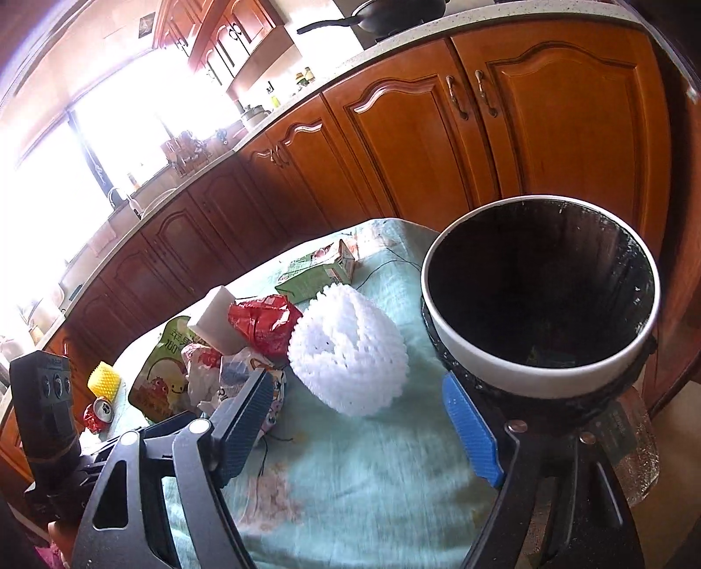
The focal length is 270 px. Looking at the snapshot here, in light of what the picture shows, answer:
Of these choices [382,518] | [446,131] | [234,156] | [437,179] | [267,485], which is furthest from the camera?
[234,156]

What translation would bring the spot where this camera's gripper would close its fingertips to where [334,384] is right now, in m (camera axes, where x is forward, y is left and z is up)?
(0.010, 0.012, -0.009)

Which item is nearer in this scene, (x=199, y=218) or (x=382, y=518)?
(x=382, y=518)

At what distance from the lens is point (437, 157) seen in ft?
1.961

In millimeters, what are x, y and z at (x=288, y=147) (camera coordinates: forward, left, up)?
(948, 277, 620)

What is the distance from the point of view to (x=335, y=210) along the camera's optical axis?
3.578ft

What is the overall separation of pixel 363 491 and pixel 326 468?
0.104 ft

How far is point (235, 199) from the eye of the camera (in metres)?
1.335

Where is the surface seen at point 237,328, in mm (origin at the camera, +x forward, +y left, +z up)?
(209, 99, -24)

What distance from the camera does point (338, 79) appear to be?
56.0cm

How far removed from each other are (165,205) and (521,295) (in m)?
1.542

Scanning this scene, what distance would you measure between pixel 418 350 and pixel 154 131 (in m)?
2.253

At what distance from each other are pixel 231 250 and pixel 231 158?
53.4cm

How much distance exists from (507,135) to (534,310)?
40.8cm

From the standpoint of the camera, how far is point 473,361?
143mm

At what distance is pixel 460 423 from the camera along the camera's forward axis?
91mm

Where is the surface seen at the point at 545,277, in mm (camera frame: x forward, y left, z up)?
(248, -213, 25)

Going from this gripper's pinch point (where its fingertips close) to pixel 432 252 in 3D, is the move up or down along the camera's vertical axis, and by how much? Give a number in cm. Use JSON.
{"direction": "up", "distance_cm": 7.6}

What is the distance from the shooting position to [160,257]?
115.7 cm

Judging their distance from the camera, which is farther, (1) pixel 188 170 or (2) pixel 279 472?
(1) pixel 188 170

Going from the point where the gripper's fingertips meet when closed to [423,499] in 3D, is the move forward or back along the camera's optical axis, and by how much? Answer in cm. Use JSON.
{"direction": "back", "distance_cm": 2.2}

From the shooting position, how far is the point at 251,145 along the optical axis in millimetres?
1100

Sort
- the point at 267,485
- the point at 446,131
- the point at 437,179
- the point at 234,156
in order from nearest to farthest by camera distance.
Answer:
the point at 267,485, the point at 446,131, the point at 437,179, the point at 234,156

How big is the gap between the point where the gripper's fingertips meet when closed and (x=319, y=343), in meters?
0.034

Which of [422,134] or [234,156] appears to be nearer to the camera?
[422,134]

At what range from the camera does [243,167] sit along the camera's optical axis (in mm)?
1292

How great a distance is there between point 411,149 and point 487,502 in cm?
73.9
